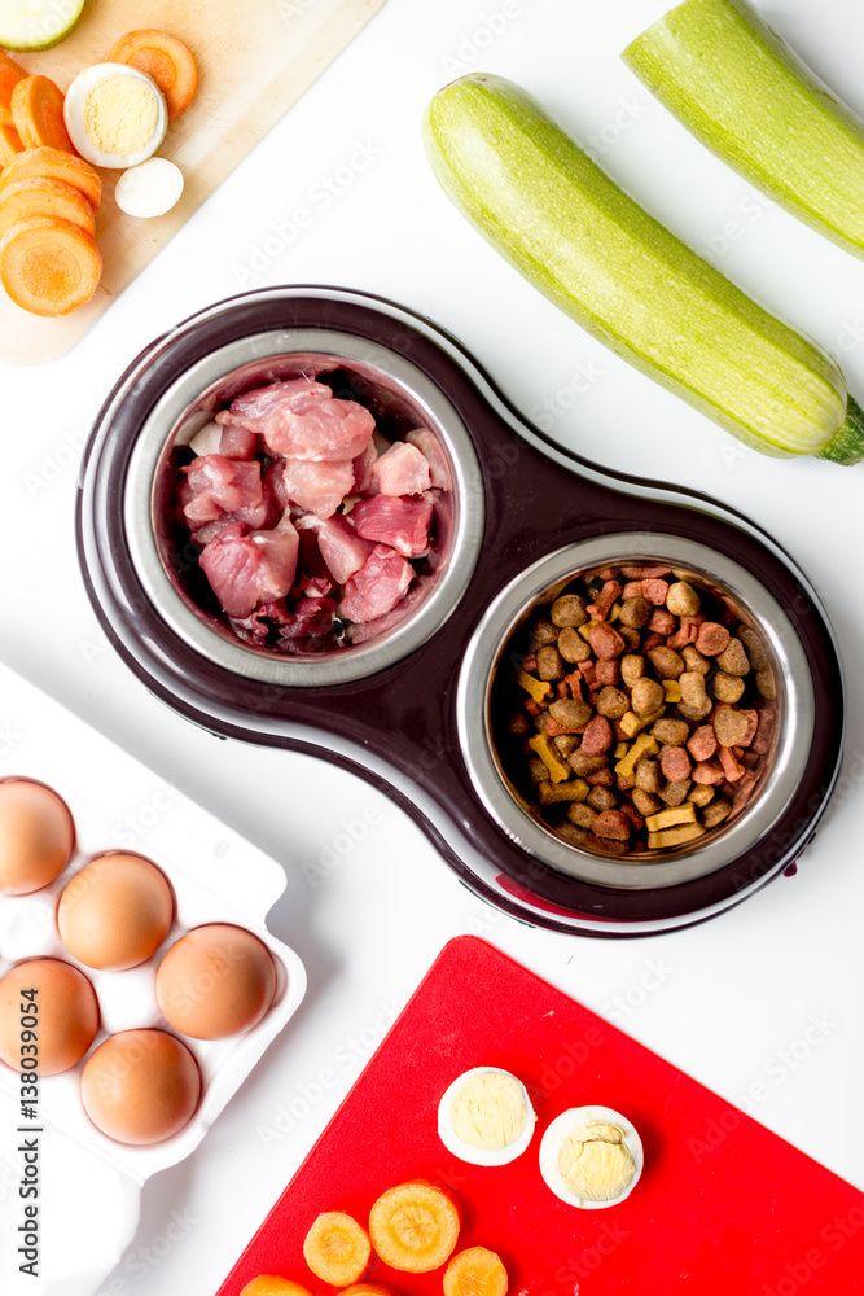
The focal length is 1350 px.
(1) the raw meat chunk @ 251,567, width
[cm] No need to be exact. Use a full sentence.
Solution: The true width of the raw meat chunk @ 251,567 is 3 cm.
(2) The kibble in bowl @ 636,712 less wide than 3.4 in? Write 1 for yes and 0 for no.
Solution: 0
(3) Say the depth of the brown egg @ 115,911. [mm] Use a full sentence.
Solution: The z-distance from the camera to the brown egg @ 115,911 is 498 mm.
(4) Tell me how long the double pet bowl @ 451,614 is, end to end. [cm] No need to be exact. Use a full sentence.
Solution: The longest visible dimension of the double pet bowl @ 451,614 is 29 cm.
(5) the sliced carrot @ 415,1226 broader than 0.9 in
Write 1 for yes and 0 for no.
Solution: 1
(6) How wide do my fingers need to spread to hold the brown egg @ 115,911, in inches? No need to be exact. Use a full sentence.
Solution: The true width of the brown egg @ 115,911 is 2 in.
